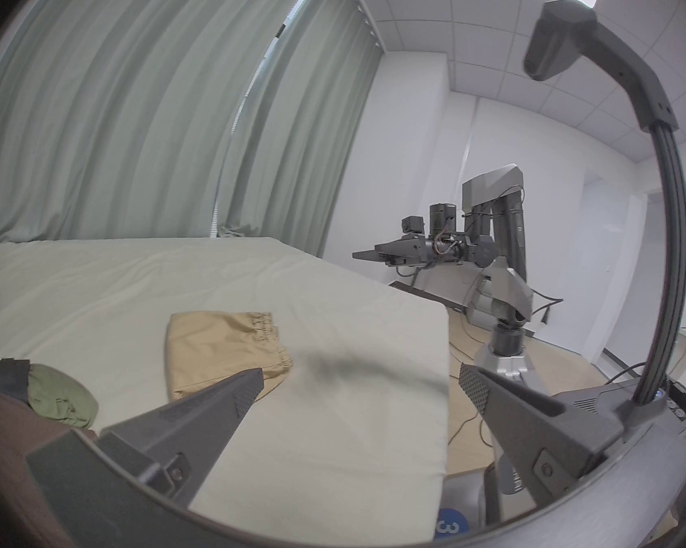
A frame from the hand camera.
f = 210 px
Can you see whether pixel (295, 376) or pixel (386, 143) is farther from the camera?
pixel (386, 143)
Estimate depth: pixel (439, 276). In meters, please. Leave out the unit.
2.60
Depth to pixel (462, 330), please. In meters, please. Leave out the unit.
2.05
